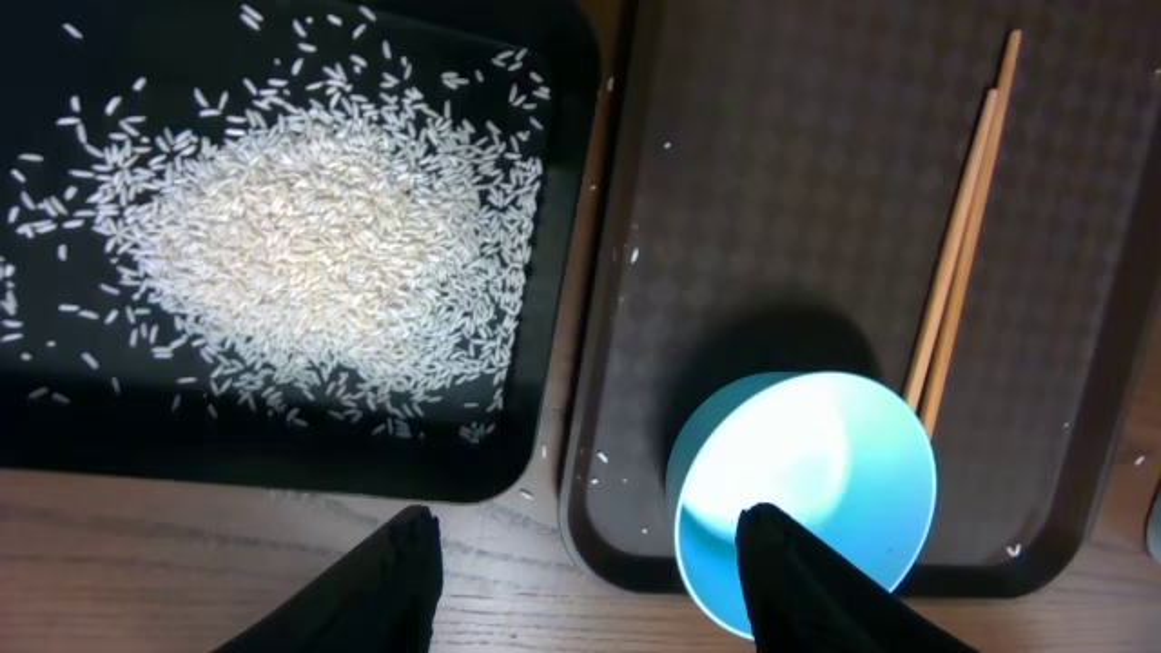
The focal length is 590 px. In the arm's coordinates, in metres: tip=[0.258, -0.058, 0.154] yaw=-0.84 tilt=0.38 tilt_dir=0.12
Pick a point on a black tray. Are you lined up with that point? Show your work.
Black tray: pixel (184, 44)
Where the gripper would land: (498, 353)
Gap right in the picture ~ -0.110 m
Gap up in the picture ~ 0.117 m
Picture right, in the arm's axes = (cos(yaw), sin(yaw)) = (cos(-0.84), sin(-0.84)) = (0.667, -0.745)
Picture up, in the arm's axes = (-sin(yaw), cos(yaw)) = (0.745, 0.667)
Move = gap right * picture right + gap up * picture up = -0.110 * (0.667, -0.745) + 0.117 * (0.745, 0.667) = (0.014, 0.160) m
New position = tip + move = (0.258, -0.058) + (0.014, 0.160) = (0.272, 0.102) m
Distance to move = sqrt(0.014**2 + 0.160**2) = 0.161 m
Lined up (within 0.02 m)? 0.161 >= 0.02, so no
